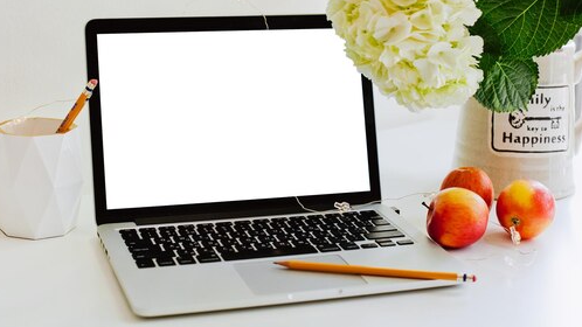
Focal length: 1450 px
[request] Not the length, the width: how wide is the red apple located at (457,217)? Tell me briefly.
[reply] The red apple located at (457,217): about 0.06 m.
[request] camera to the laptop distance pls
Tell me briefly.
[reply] That's 1.47 m.
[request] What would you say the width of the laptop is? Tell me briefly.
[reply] Maybe 0.34 m.
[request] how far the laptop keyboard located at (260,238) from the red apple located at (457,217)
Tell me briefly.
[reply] Roughly 0.19 m.
